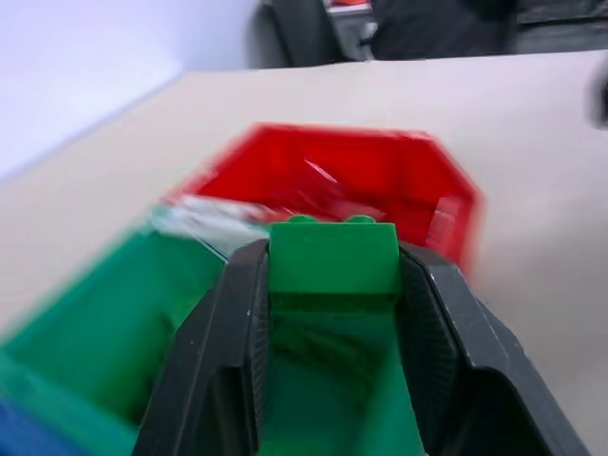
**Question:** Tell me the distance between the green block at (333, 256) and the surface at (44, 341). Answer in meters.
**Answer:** Best guess: 0.158 meters.

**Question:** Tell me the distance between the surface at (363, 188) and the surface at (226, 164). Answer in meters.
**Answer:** Best guess: 0.109 meters.

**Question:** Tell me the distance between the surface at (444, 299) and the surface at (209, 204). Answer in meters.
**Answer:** Best guess: 0.190 meters.

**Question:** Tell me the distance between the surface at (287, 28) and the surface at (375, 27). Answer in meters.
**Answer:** Best guess: 0.242 meters.

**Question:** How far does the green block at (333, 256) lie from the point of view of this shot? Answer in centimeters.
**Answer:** Around 9.2 centimeters.

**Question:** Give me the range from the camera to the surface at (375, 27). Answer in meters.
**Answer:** Somewhere near 0.991 meters.

